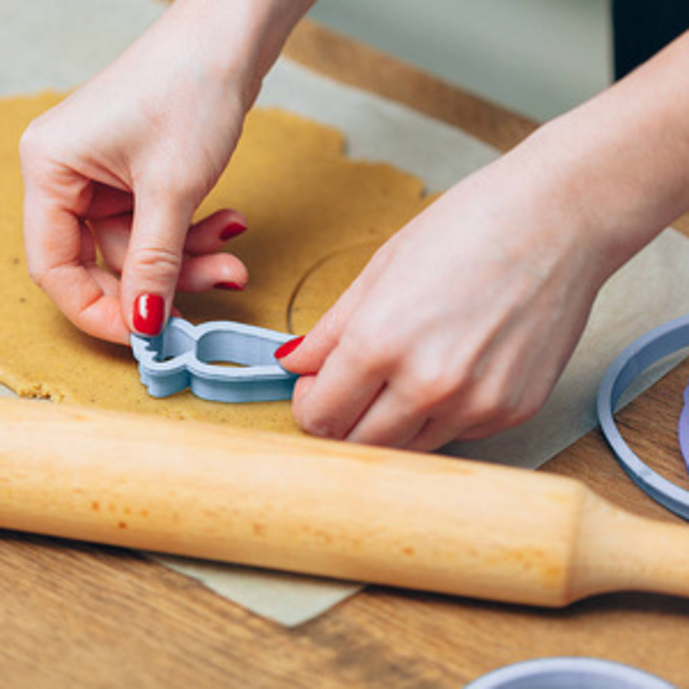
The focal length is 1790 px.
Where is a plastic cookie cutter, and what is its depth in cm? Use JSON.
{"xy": [214, 361], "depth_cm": 83.6}
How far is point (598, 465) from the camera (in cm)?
80.2
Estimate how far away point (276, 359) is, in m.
0.800
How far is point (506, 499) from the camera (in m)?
0.711
